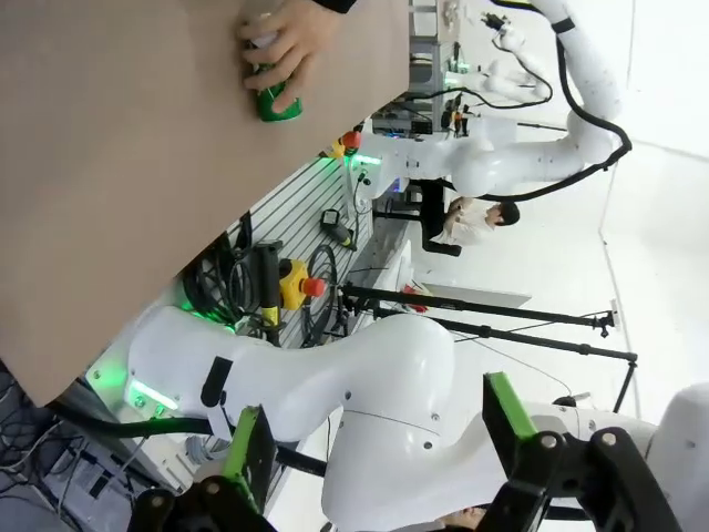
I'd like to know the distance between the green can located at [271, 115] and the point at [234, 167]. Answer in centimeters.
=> approx. 8.4 centimeters
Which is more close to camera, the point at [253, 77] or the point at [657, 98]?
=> the point at [253, 77]
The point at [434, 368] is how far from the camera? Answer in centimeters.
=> approx. 42.4 centimeters
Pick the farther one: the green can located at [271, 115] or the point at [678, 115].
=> the point at [678, 115]
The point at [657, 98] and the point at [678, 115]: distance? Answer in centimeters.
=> approx. 30.0 centimeters
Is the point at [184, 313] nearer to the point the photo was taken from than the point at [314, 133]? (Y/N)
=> Y
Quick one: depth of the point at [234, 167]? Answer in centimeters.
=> approx. 45.9 centimeters
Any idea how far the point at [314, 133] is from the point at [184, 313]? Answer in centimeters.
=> approx. 37.0 centimeters
